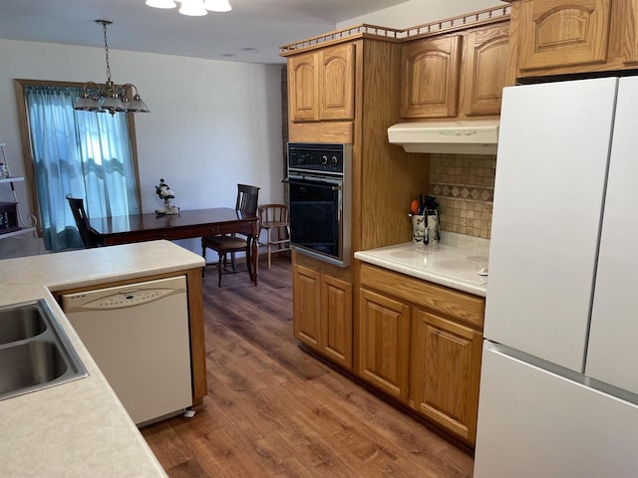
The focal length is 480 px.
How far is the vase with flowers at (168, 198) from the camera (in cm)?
499.2
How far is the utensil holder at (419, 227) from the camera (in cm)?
294.3
